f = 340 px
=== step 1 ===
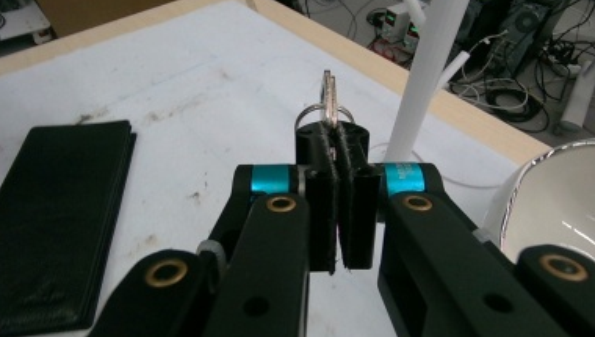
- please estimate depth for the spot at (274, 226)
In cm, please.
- Roughly 6.9 cm
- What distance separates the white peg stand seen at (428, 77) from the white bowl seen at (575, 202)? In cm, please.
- Roughly 13.0 cm
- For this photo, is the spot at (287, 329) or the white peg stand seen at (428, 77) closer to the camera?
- The spot at (287, 329)
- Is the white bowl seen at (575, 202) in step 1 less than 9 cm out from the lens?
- No
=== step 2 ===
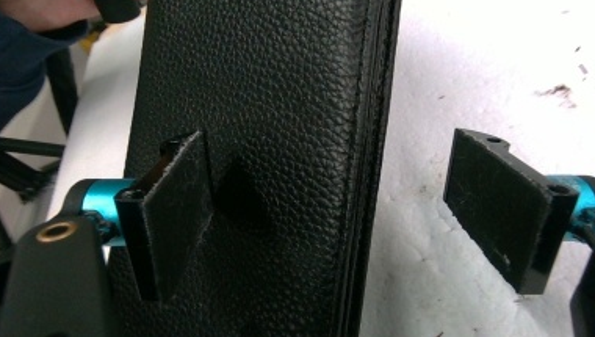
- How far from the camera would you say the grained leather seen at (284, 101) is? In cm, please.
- Roughly 9.8 cm
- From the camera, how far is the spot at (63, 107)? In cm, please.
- Roughly 29.6 cm
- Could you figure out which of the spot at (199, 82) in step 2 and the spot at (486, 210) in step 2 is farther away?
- The spot at (199, 82) in step 2
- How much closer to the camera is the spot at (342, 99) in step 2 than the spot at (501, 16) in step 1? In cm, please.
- 128.9 cm
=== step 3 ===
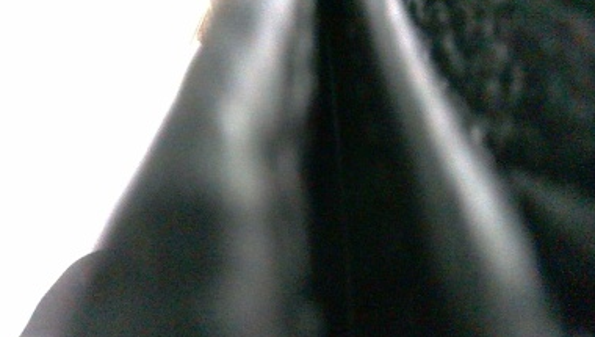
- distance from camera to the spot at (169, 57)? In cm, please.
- Roughly 39.5 cm
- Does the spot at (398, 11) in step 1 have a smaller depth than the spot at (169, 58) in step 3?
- No
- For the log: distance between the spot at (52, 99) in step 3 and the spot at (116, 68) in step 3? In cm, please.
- Roughly 7.3 cm
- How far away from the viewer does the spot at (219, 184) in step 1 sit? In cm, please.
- Roughly 30.5 cm
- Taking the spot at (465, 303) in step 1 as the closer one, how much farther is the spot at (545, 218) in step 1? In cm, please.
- Roughly 18.1 cm
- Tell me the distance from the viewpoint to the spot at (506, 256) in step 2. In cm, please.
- Roughly 7.5 cm
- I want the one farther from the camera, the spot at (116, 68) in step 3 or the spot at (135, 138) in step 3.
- The spot at (116, 68) in step 3
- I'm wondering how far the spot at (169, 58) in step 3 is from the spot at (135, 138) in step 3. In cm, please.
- Roughly 13.3 cm
